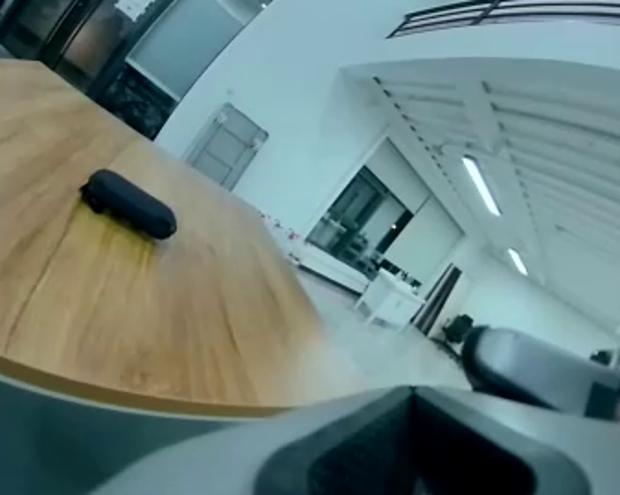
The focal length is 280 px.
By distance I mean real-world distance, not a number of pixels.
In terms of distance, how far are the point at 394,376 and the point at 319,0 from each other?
4.63m

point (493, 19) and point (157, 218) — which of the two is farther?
point (493, 19)

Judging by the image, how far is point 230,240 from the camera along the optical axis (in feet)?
2.29

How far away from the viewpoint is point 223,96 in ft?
9.94

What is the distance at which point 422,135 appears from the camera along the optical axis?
3601 millimetres

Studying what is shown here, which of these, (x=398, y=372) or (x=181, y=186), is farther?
(x=398, y=372)

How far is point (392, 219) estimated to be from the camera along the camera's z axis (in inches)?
188.27

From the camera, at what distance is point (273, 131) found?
3.33 meters

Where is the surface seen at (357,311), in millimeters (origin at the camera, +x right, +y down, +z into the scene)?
(723, 1022, 4283)

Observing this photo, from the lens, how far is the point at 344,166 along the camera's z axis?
3.79 metres

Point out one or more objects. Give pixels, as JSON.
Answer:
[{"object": "case", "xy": [129, 203]}]

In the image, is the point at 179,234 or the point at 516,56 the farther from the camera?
the point at 516,56

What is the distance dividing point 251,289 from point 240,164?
308.7 cm

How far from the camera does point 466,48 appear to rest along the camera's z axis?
151.8cm

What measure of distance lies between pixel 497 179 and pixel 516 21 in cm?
182.5

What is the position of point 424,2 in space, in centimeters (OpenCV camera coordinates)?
(129.3, -342.8, 286.7)

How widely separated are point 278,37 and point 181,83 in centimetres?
125.2

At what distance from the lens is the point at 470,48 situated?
1495 mm
